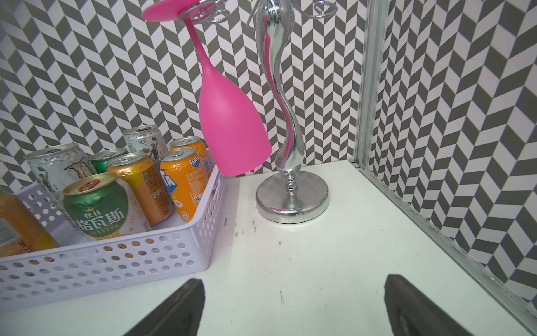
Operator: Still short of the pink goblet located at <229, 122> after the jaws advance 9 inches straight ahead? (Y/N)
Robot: N
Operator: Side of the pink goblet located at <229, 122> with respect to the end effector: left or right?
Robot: left
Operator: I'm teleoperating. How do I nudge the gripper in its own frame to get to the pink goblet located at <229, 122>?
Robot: left: 2.6 inches, up: 1.6 inches and forward: 6.4 inches
